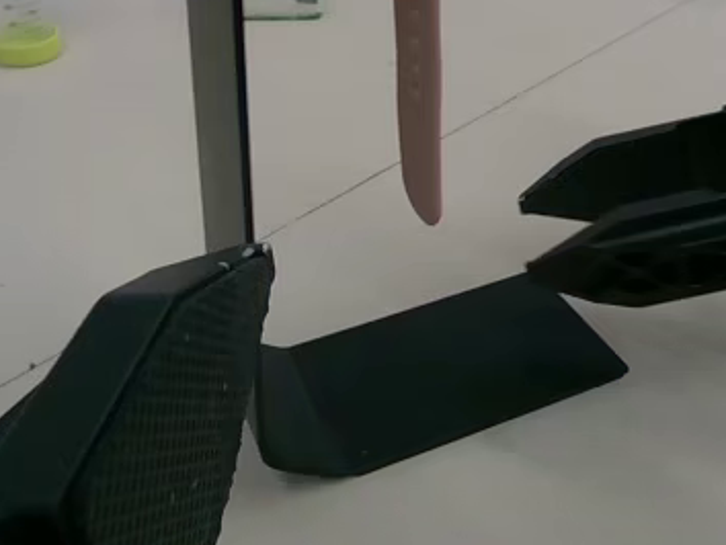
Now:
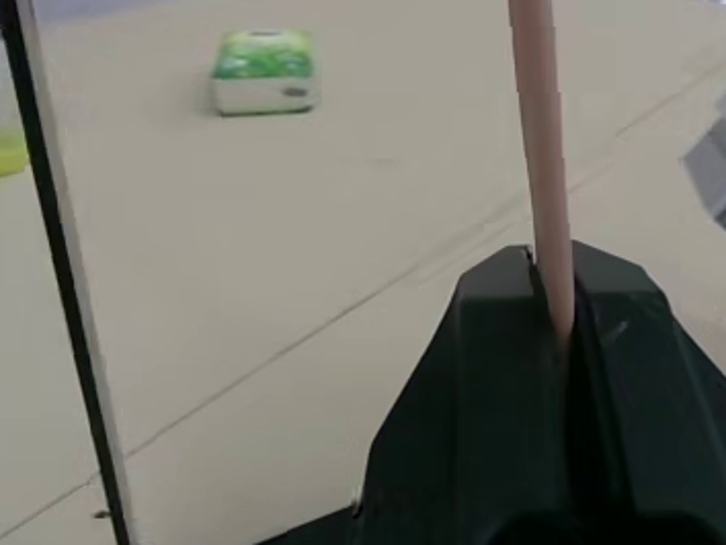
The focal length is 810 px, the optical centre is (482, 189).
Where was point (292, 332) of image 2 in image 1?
[322, 192]
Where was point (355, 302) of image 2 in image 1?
[376, 170]
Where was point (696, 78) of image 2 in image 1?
[676, 4]
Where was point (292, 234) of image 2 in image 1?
[315, 117]
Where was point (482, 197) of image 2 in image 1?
[484, 93]
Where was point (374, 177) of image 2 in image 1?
[385, 73]
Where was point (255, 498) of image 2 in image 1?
[303, 310]
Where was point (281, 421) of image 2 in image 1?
[320, 256]
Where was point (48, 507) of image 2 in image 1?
hidden
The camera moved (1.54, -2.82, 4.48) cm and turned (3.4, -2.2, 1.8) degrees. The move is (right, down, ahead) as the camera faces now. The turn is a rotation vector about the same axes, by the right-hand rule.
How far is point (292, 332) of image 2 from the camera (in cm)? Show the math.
In image 1: (322, 192)
Lens distortion: small
Without the rotation = (322, 192) rotated by (-3.4, 2.2, -1.8) degrees = (355, 244)
Parallax in y = 244 - 332 = -88 px
Pixels from centre = 244 - 189 = 55 px
Depth = (focal length × move down - pixels from centre × move ahead) / parallax = (810 × (-2.82) - 55 × 4.48) / (-88) = (-2284.2 - 246.4) / (-88) = -2530.6 / (-88) = 28.8 cm
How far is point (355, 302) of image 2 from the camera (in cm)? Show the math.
In image 1: (376, 170)
Lens distortion: small
Without the rotation = (376, 170) rotated by (-3.4, 2.2, -1.8) degrees = (408, 221)
Parallax in y = 221 - 302 = -81 px
Pixels from centre = 221 - 189 = 32 px
Depth = (focal length × move down - pixels from centre × move ahead) / parallax = (810 × (-2.82) - 32 × 4.48) / (-81) = (-2284.2 - 143.36) / (-81) = -2427.56 / (-81) = 30.0 cm
